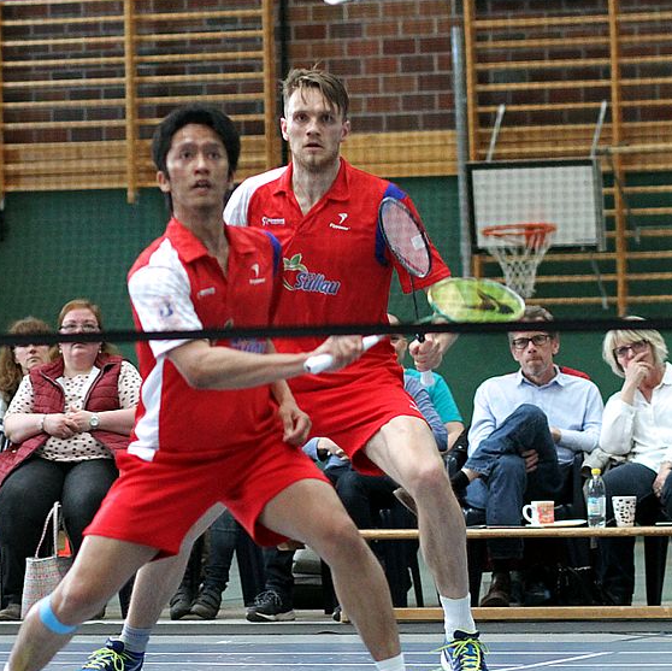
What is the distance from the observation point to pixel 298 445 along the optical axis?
729cm

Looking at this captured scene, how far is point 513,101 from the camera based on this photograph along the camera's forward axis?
21.3 m

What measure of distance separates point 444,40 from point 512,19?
1.69ft

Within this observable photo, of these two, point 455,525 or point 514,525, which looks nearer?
point 455,525

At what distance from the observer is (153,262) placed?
7.06 metres

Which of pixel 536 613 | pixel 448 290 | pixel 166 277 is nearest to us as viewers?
pixel 166 277

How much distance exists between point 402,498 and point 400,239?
2317 millimetres

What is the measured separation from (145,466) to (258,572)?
621 cm

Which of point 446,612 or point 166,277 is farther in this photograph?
point 446,612

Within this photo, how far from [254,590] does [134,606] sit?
4611 mm

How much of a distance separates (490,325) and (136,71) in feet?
49.6

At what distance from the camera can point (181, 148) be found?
23.1 feet

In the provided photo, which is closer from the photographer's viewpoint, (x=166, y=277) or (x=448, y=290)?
(x=166, y=277)

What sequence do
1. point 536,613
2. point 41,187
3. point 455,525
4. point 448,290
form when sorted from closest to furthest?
point 455,525, point 448,290, point 536,613, point 41,187

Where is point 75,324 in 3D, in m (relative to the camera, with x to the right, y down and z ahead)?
(-1.18, -0.05, 13.17)

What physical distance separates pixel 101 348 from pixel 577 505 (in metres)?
2.43

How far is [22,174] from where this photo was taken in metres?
20.6

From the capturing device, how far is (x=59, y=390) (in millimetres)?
13377

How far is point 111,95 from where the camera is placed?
70.2 feet

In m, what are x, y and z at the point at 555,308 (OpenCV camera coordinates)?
(1.57, -0.19, 20.81)

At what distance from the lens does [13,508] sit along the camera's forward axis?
42.6ft

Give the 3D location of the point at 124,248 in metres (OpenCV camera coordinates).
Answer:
(-1.40, -0.58, 19.29)

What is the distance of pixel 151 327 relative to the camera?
6.97 m
